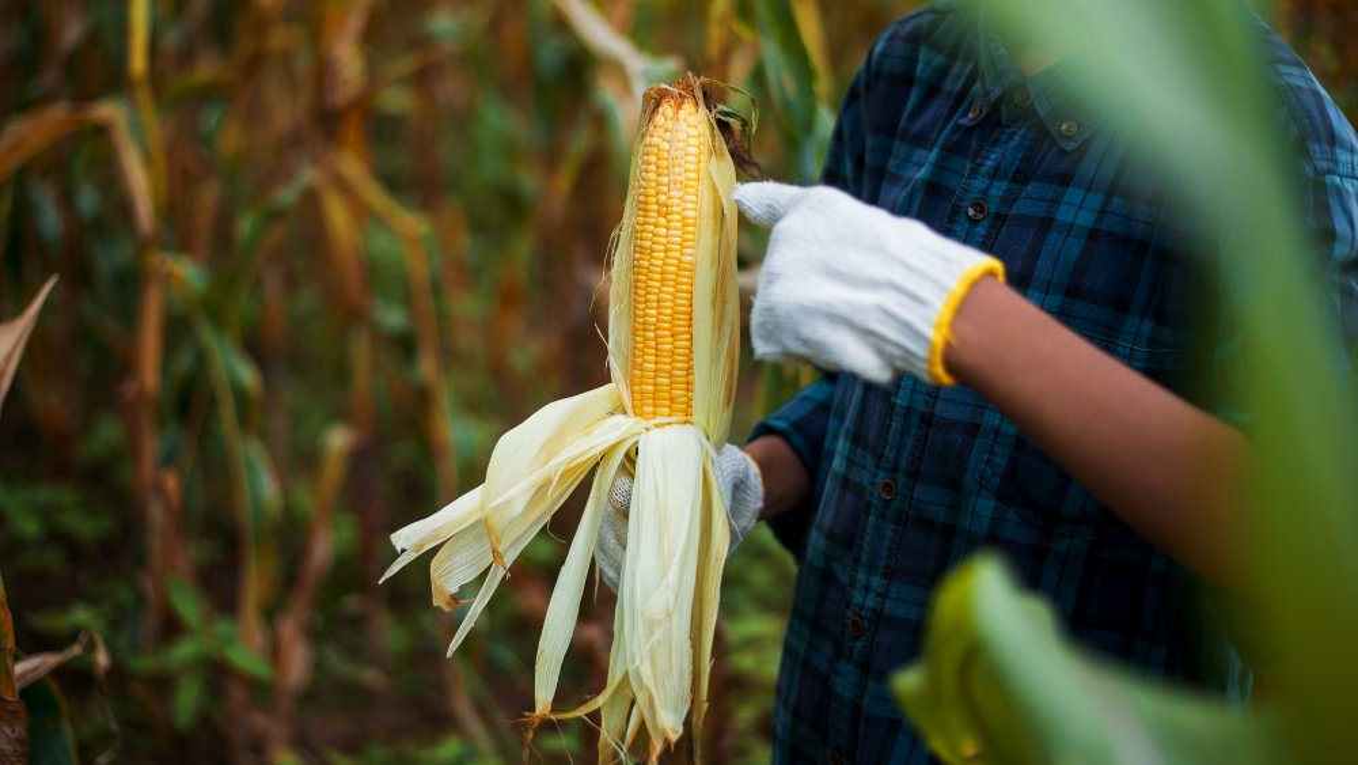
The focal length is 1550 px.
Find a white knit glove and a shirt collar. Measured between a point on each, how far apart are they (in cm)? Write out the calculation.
White knit glove: at (854, 286), depth ~ 75.8 cm
Shirt collar: at (1035, 91), depth ~ 91.6 cm
Gap across the image ~ 17.7 cm
Depth gap = 91.6 - 75.8 = 15.8 cm
Total distance = sqrt(gap across the image**2 + depth gap**2) = sqrt(17.7**2 + 15.8**2) = 23.7 cm
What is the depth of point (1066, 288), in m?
0.893
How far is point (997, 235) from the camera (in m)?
0.921
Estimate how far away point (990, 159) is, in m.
0.937
